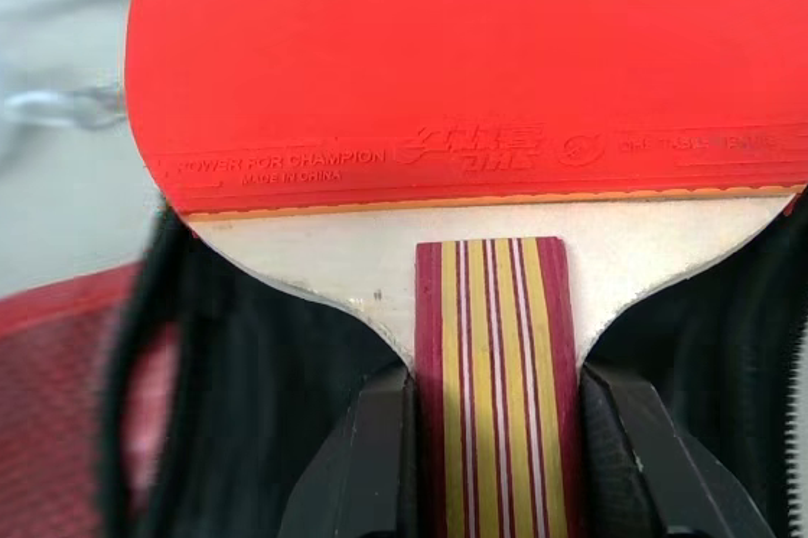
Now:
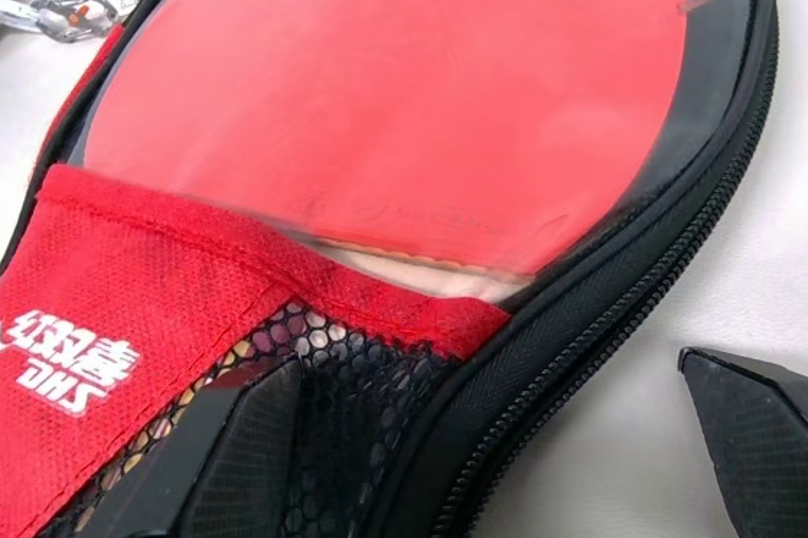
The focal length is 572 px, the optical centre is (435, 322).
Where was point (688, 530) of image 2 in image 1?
out of view
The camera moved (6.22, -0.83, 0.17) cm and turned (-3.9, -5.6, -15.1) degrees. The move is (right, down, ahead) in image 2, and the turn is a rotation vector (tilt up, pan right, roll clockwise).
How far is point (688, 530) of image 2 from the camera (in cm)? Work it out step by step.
Same point in image 1: out of view, so can't triangulate
Depth by eye ≈ 9.6 cm
